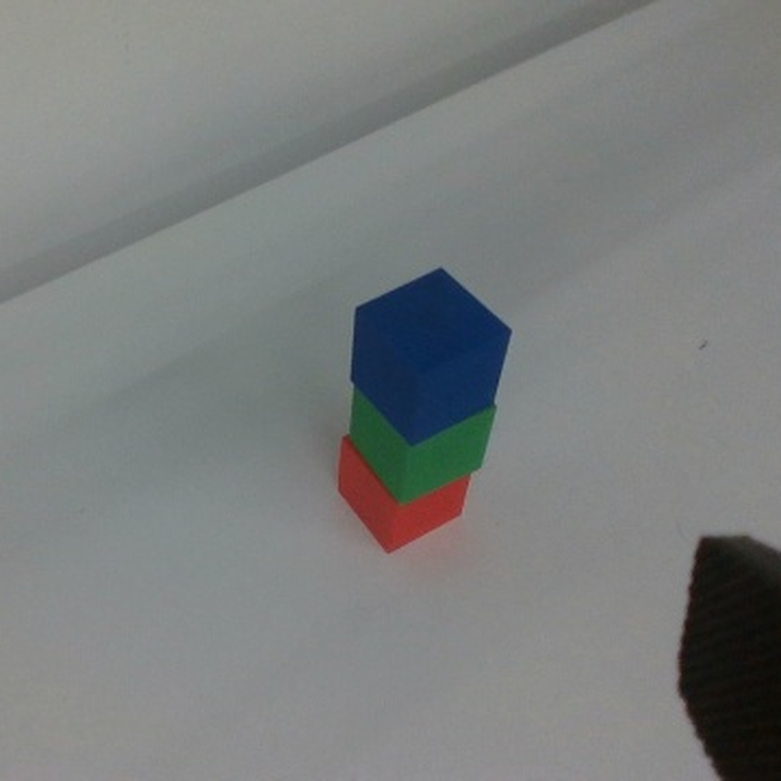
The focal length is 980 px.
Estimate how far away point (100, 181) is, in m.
0.720
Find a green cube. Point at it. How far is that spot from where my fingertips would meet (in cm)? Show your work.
Where the fingertips would meet: pixel (297, 631), depth ≈ 11.9 cm
Green cube: pixel (417, 467), depth ≈ 46.4 cm
Forward = object depth - fingertip depth = 46.4 - 11.9 = 34.5 cm
Right of the fingertips ≈ 6.8 cm
Down from the fingertips ≈ 0.5 cm
Total distance = sqrt(forward^2 + right^2 + down^2) = sqrt(34.5^2 + 6.8^2 + 0.5^2) = 35.2 cm
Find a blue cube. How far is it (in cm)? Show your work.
Pixel: (432, 337)
Edge pixels: (359, 389), (498, 319)
Size in pixels = sqrt((498 - 359)^2 + (389 - 319)^2) = 156 px
Physical size ≈ 7.2 cm
Distance = focal length * physical size / size in pixels = 980 * 7.2 / 156 = 45.2 cm
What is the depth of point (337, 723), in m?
0.465
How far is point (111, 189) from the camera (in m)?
0.731
